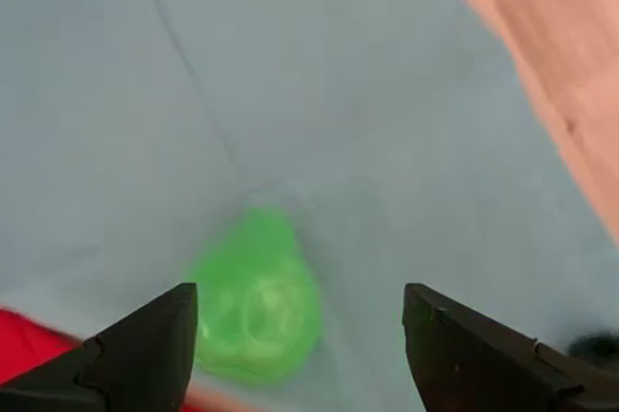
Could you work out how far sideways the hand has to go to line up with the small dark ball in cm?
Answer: 10.7 right
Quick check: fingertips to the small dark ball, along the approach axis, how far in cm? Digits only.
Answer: 2.7
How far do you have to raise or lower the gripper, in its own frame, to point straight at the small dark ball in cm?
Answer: 3.6 down
